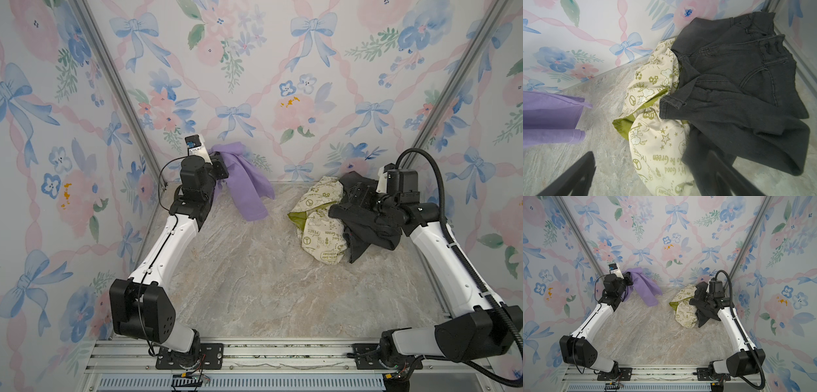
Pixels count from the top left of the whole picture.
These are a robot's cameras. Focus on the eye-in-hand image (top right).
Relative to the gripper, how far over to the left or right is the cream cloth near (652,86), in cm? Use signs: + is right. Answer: +0.4
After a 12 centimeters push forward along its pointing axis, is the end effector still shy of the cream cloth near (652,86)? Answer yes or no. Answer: Yes
